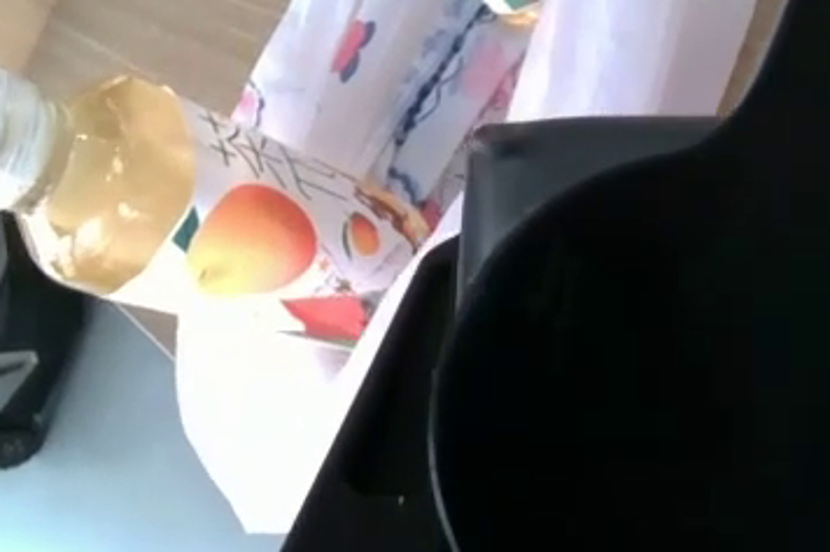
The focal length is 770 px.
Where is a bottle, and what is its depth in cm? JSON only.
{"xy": [180, 213], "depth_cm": 22.7}
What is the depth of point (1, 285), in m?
1.513
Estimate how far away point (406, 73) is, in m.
0.357
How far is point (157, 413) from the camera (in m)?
1.434
